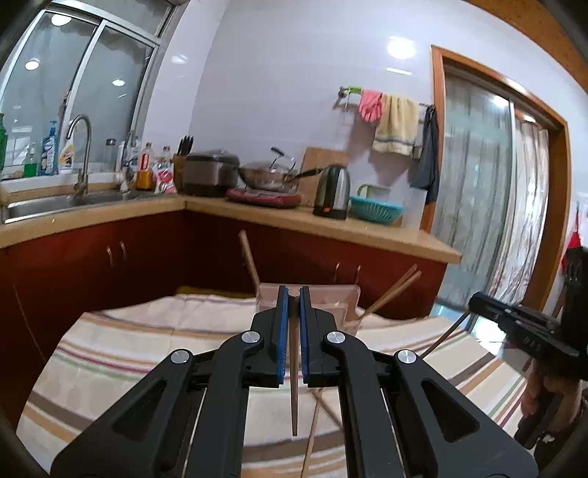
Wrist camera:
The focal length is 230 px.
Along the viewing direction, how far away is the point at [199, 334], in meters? 0.403 m
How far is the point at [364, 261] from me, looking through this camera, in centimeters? 75.5 cm
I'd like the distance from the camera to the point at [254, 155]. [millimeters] 1376 mm
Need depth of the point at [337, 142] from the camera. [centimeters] 123.3 cm
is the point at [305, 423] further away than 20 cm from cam yes
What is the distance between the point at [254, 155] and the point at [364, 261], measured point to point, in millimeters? 1003 mm
